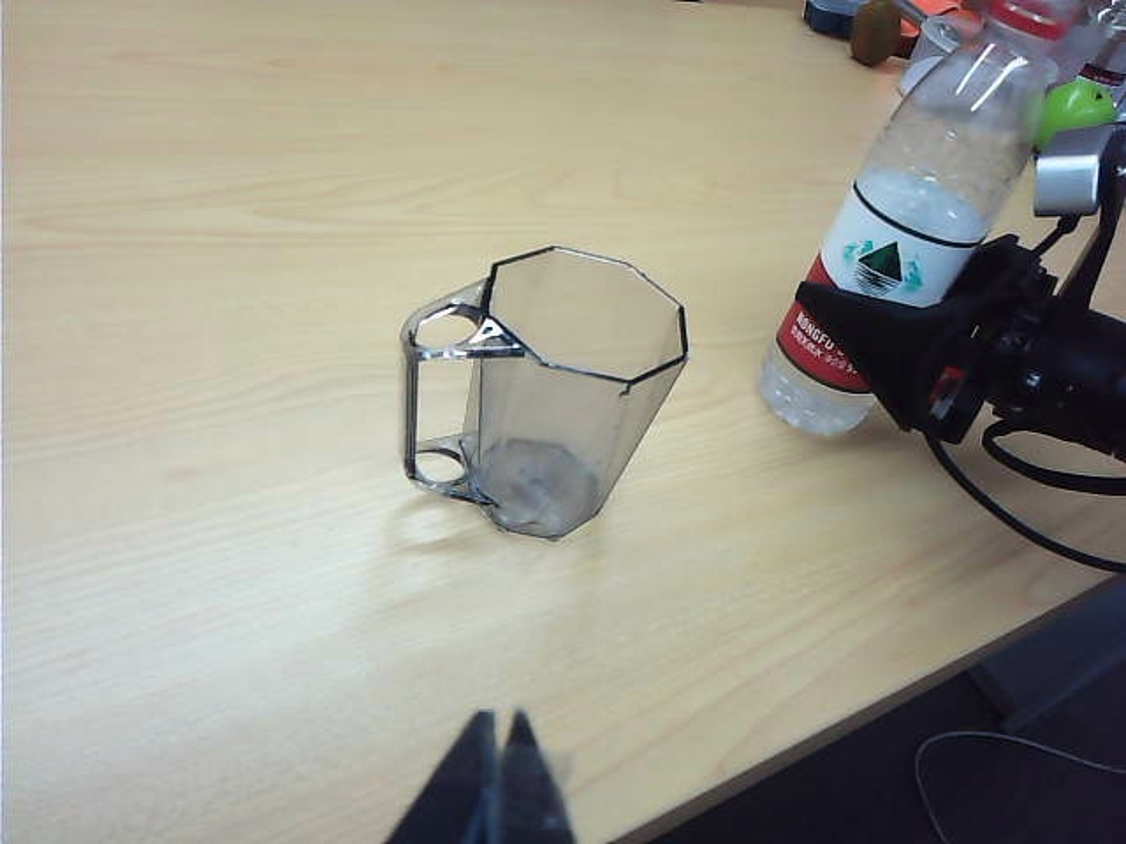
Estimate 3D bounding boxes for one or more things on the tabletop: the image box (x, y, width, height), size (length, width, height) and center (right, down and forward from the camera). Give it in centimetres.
1. transparent plastic mug: [401, 246, 287, 292]; [10.0, 7.4, 10.3]; [-1.4, -0.8, 32.9] cm

